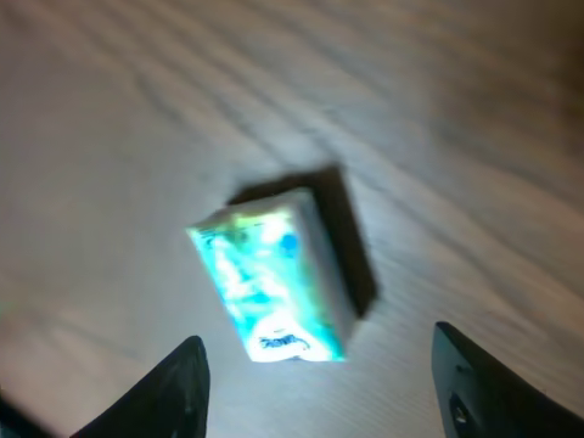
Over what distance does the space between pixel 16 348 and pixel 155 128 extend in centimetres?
28.3

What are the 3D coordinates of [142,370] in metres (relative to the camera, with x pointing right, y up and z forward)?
(-0.106, -0.108, 0.286)

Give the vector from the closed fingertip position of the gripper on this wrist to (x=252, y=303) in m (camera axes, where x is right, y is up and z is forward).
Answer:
(-0.021, -0.002, 0.078)

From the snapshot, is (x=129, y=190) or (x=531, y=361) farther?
(x=129, y=190)

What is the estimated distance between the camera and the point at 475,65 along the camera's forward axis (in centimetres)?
12.8

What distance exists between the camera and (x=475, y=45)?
0.412 ft

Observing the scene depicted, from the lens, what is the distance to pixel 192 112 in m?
0.179

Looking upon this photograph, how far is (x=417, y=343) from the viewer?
0.598ft

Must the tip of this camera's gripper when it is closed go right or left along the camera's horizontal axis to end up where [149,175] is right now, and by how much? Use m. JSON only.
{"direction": "left", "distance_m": 0.077}

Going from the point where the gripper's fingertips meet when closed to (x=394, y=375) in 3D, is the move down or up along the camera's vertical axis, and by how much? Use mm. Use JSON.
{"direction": "down", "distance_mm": 44}

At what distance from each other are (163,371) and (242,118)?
0.120 meters

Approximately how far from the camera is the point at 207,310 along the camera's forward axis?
231 mm

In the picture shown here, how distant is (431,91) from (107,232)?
7.68 inches

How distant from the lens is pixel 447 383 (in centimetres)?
8.3

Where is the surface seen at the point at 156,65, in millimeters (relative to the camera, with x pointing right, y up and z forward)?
(-60, 68, 177)

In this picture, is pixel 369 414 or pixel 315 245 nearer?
pixel 315 245

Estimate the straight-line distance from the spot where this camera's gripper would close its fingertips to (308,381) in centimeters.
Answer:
14.0

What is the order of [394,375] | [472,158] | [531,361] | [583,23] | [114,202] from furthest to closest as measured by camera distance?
[114,202]
[394,375]
[531,361]
[472,158]
[583,23]

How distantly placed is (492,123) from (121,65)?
16.1cm

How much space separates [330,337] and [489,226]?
79 mm

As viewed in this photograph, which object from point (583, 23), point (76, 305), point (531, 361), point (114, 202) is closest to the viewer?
point (583, 23)

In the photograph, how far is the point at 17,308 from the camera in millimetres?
320

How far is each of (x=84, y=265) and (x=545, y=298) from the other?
259 mm

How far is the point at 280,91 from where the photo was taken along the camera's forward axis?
0.521ft

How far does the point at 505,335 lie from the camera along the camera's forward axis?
16.3 cm

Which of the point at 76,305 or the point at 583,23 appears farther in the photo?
the point at 76,305

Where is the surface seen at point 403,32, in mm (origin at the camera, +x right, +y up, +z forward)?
(38, 64, 133)
